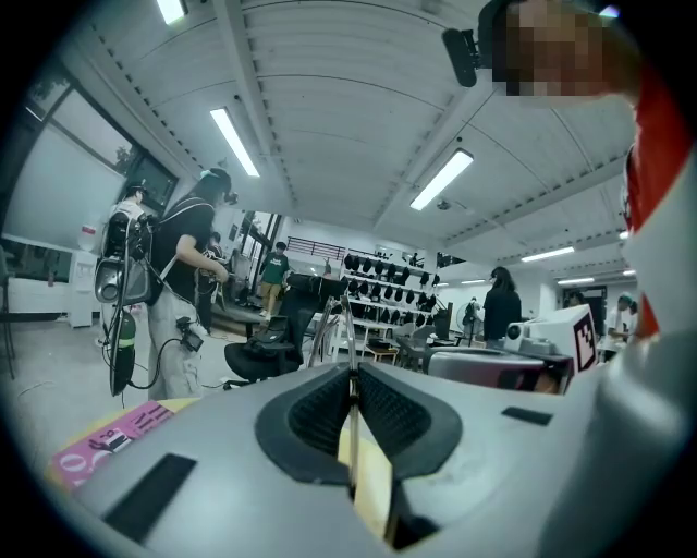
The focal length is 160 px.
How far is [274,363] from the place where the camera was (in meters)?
1.092

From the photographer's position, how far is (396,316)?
292.1 centimetres

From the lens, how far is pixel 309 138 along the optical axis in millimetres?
1742

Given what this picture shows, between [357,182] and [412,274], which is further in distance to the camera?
[412,274]

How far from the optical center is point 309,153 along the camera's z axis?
200.0cm

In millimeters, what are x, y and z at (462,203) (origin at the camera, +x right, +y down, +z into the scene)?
(1939, -1327, 2355)

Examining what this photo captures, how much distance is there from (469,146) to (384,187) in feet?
4.782

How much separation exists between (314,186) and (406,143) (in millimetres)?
1836

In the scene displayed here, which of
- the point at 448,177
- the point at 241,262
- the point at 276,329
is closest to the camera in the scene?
the point at 276,329

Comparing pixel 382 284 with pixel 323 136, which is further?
pixel 382 284

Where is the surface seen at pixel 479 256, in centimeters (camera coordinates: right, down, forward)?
(360.3, -65.0, 383.8)

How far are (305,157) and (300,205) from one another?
155.1 centimetres

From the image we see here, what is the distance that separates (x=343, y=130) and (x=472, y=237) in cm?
317.7

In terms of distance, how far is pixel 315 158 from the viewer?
2.100 m

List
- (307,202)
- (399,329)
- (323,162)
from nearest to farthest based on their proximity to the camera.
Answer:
(323,162) → (399,329) → (307,202)

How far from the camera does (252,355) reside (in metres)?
1.066

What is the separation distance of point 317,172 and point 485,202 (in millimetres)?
2853

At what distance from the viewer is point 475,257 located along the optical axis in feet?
12.568

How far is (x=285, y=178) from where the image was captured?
2.542 m

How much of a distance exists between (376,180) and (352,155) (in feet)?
1.975

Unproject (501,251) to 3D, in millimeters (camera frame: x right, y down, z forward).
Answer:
(3894, -742, 3297)

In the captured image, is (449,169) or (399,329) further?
(399,329)

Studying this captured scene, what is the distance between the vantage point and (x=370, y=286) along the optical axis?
3.060m
